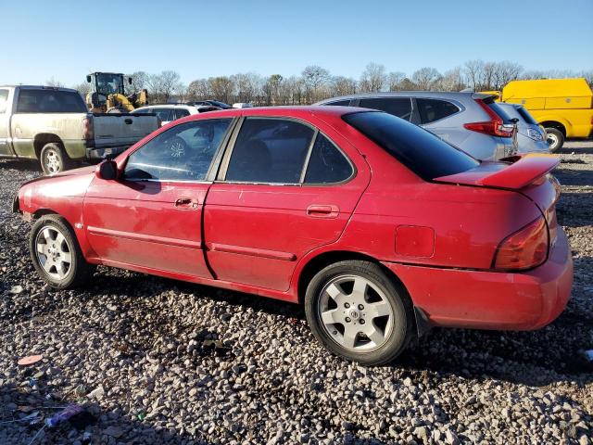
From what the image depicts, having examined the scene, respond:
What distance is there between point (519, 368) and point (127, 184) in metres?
3.19

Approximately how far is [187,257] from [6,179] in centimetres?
952

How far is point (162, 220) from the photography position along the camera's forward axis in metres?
3.62

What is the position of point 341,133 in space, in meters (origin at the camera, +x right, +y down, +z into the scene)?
(0.30, -0.59, 3.08)

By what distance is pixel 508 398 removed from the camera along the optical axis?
265 cm

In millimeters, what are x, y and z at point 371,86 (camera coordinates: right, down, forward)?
(7994, -14548, 50281)

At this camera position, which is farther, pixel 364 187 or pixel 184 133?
pixel 184 133

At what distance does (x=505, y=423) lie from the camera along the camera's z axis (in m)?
2.46

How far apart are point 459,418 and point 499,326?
1.80ft

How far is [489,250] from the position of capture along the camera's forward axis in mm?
2506

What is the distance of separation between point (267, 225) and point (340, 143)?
2.39 ft

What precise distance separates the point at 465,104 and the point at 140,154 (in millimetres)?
5303

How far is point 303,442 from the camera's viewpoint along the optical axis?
7.77ft

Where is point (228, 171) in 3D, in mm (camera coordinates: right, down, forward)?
(-501, -371, 3449)

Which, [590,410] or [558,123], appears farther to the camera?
[558,123]

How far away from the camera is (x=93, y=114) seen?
980cm

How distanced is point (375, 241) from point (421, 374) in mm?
903

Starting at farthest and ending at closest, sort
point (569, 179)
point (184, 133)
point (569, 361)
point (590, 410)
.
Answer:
1. point (569, 179)
2. point (184, 133)
3. point (569, 361)
4. point (590, 410)

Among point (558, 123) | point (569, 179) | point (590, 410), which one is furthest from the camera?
point (558, 123)

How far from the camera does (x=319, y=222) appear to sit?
294 cm

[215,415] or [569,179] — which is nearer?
[215,415]

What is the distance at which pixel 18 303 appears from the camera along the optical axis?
409 centimetres

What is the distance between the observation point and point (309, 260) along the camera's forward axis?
3.03m
